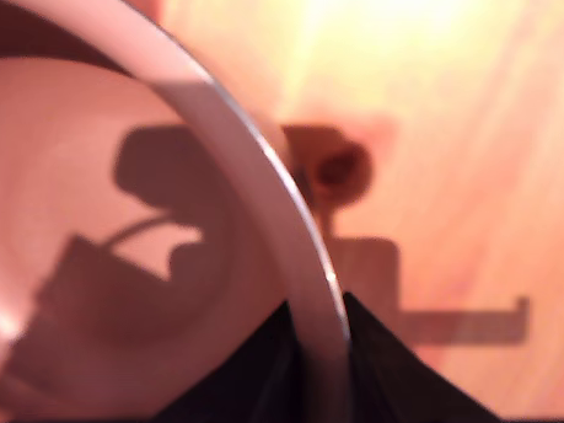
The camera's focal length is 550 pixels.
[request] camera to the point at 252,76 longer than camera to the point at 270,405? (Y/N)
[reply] Y.
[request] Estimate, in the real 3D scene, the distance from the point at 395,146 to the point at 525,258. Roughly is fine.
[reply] Just about 6 centimeters.
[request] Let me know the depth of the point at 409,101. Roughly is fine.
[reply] Roughly 18 centimeters from the viewpoint.
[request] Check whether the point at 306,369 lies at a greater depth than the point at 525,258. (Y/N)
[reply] N.
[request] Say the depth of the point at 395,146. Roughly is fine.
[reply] I'd say 19 centimeters.
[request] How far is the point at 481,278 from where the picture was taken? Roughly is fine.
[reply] Estimated at 20 centimeters.
